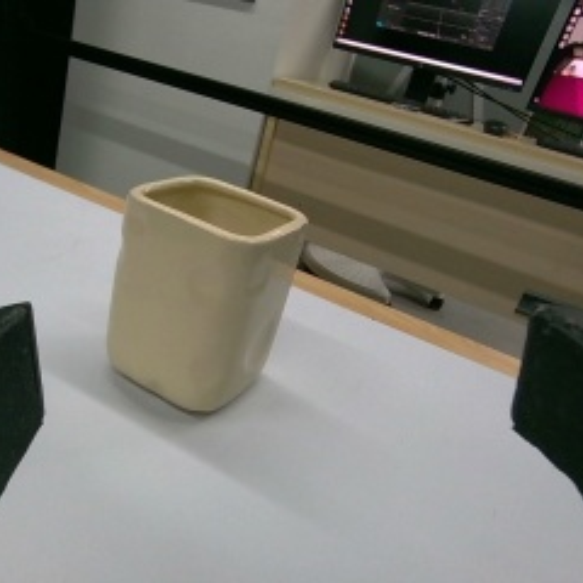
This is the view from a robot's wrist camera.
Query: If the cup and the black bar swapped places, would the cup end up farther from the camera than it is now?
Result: yes
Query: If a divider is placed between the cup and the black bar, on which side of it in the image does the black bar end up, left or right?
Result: right
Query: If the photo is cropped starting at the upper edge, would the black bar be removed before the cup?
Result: yes
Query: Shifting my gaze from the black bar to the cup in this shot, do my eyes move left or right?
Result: left
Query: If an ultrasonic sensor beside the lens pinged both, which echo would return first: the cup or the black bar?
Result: the cup
